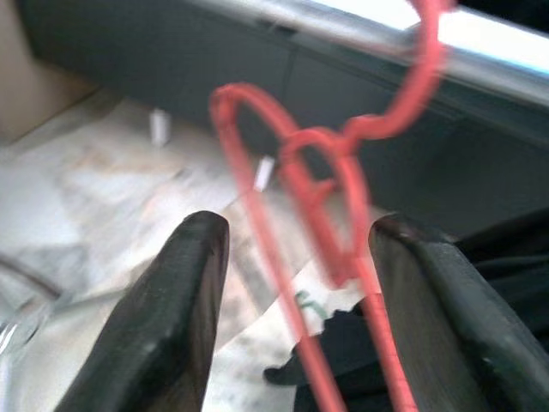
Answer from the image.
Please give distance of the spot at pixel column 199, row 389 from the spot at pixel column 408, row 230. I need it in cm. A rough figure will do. Looks like 6 centimetres.
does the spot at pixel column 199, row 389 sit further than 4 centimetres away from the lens Yes.
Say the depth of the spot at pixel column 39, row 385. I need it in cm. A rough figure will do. 69 centimetres, roughly.
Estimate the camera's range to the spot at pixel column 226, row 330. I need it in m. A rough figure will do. Maybe 0.84 metres.
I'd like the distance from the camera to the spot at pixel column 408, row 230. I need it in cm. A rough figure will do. Maybe 8 centimetres.
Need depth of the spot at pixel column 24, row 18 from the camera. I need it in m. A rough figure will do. 0.88 metres or so.
